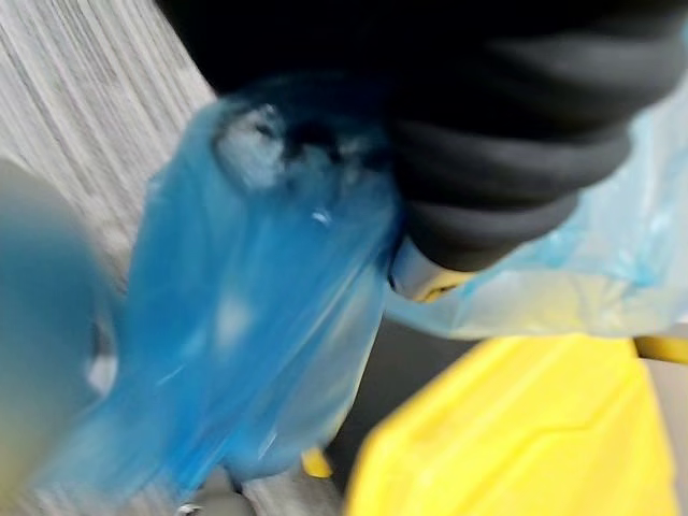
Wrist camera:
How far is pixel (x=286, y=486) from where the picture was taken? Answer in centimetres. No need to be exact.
59 centimetres from the camera.
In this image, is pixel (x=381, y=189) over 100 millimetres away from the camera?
No
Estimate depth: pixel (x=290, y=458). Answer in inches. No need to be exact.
The camera is 6 inches from pixel (x=290, y=458).
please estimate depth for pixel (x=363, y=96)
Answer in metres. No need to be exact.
About 0.07 metres from the camera.
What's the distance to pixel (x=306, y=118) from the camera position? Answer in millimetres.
Its depth is about 79 millimetres.
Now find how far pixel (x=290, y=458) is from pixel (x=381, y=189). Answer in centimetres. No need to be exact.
Around 13 centimetres, point to point.
